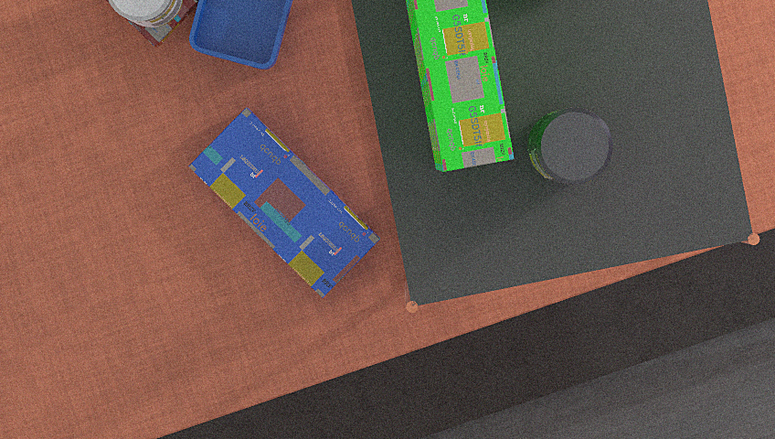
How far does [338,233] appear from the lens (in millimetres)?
2276

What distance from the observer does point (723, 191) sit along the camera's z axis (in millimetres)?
1982

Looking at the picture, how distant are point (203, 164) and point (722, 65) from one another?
1.831 feet

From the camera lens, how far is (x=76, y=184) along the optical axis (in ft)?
7.578

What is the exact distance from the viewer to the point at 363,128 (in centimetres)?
230.8

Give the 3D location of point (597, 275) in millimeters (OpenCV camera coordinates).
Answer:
(223, 60, 2312)

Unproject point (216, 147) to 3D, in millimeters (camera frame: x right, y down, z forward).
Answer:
(-179, -75, 2274)

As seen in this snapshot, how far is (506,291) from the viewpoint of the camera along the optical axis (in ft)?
7.588

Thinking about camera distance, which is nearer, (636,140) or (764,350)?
(636,140)

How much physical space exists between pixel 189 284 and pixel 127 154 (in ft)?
0.504

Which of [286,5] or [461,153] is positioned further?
[286,5]

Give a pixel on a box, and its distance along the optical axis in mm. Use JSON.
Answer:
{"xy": [284, 202], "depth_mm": 2275}

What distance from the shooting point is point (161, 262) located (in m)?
2.312

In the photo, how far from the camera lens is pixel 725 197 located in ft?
6.503

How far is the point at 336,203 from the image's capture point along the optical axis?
227.5 cm

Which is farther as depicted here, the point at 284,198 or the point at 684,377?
the point at 684,377

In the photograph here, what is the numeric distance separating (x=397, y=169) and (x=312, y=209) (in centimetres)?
30.9

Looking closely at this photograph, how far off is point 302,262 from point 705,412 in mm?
478
